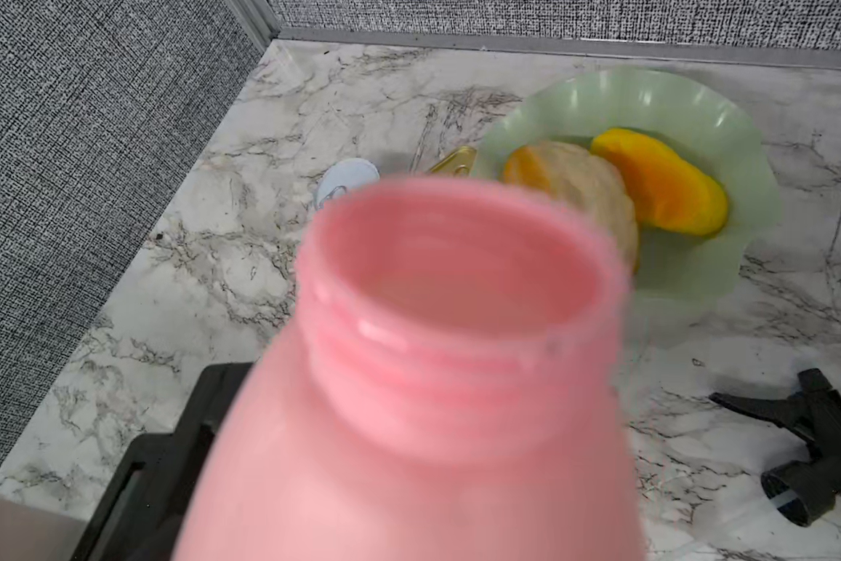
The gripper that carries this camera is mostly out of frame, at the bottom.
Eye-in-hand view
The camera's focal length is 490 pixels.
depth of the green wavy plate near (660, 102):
0.416 m
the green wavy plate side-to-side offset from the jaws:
Right by 0.228 m
